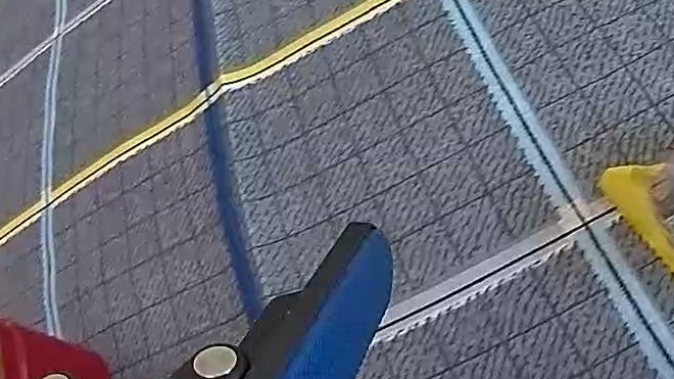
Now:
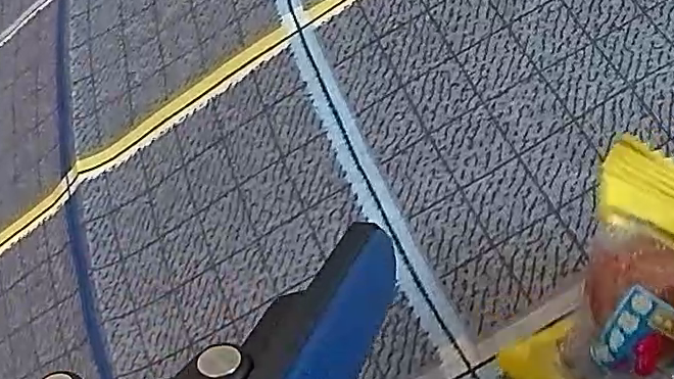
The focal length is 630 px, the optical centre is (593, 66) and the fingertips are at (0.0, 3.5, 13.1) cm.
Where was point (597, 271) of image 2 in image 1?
out of view
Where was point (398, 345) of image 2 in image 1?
[524, 206]
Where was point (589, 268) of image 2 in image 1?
out of view
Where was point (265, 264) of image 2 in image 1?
[407, 148]
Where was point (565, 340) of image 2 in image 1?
[660, 185]
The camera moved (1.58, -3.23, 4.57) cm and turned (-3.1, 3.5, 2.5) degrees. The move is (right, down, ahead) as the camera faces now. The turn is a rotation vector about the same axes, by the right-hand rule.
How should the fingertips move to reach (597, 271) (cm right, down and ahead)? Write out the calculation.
In image 1: out of view, so can't triangulate
Depth by eye ≈ 11.4 cm
Right of the camera = (x - centre x) * depth / focal length = (597 - 593) * 11.4 / 630 = 0.1 cm
Down from the camera = (y - centre y) * depth / focal length = (271 - 66) * 11.4 / 630 = 3.7 cm
From the fingertips = (right, down, depth) - fingertips = (0.1, 3.7, 11.4) - (0.0, 3.5, 13.1) = (0.1, 0.2, -1.7) cm
Between the fingers? yes
